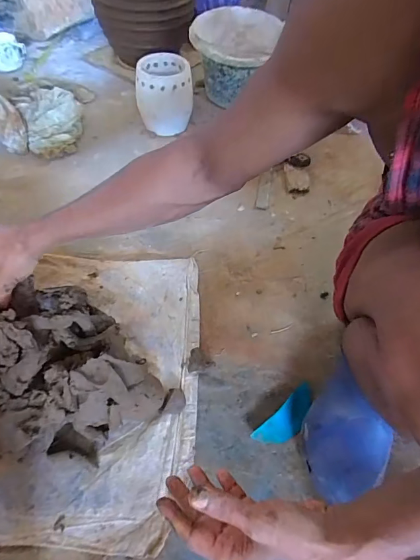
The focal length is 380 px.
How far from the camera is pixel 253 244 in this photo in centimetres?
75.4

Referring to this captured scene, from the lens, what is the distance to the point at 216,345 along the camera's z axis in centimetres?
62.1

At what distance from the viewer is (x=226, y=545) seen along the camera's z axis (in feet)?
1.06

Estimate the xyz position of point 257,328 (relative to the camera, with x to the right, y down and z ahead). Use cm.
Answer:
(8.2, 8.4, 64.6)

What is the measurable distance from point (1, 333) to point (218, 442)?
321 millimetres

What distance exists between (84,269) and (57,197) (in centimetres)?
23.0

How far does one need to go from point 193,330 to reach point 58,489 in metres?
0.29

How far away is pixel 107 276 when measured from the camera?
69.4cm

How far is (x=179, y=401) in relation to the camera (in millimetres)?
559

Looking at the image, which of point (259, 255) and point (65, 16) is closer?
point (259, 255)

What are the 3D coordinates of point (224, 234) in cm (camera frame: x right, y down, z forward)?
(2.9, -9.1, 76.4)

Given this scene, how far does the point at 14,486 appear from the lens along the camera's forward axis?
1.614 feet

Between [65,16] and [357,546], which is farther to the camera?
[65,16]

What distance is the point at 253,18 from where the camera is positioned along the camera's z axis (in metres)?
1.01

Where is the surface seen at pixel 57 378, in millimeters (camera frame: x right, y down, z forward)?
(-192, 125, 472)

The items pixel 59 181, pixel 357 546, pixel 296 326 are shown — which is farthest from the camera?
pixel 59 181

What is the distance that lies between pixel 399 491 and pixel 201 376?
31.3 centimetres

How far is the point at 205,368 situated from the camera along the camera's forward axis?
591 millimetres

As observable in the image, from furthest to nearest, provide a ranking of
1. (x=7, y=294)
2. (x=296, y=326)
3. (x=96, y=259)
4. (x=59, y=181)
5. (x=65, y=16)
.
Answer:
(x=65, y=16) → (x=59, y=181) → (x=96, y=259) → (x=296, y=326) → (x=7, y=294)

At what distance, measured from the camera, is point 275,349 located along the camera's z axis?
2.035ft

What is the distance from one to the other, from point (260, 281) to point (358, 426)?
30.0cm

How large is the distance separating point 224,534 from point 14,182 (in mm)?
804

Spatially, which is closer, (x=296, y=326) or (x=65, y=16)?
(x=296, y=326)
